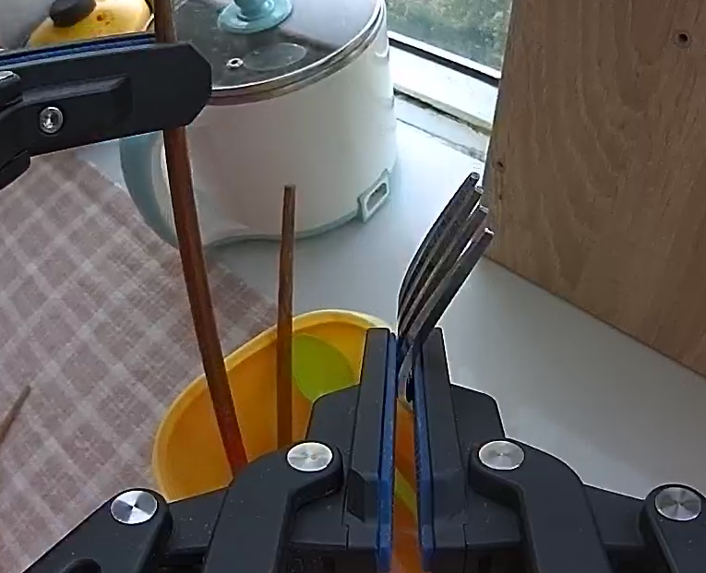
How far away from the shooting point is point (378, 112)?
1.209ft

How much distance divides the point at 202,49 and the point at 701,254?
32.3 centimetres

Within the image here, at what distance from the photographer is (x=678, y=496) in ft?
0.222

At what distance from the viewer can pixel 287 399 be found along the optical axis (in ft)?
0.810

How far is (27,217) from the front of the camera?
471 millimetres

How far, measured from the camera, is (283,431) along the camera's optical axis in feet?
0.842

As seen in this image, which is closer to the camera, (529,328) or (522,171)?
(522,171)

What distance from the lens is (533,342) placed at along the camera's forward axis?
0.362m

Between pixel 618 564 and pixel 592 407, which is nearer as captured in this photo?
pixel 618 564

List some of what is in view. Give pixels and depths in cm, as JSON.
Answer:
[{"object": "fork", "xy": [443, 259], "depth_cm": 11.8}, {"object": "yellow tub", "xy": [199, 443], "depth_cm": 23.1}, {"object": "checked cloth", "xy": [65, 287], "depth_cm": 42.6}, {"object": "bench", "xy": [600, 370], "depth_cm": 34.5}]

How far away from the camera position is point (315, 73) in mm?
304

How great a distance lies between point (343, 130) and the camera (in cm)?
34.8

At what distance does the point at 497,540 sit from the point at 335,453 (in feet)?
0.091

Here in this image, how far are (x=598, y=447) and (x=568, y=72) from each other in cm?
22.3

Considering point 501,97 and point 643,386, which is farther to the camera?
point 643,386

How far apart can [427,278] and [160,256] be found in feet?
1.155

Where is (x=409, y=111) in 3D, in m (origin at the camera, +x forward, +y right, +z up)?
(0.481, 0.049, 0.154)

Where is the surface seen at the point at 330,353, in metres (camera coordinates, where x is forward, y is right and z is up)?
(0.243, -0.010, -0.029)
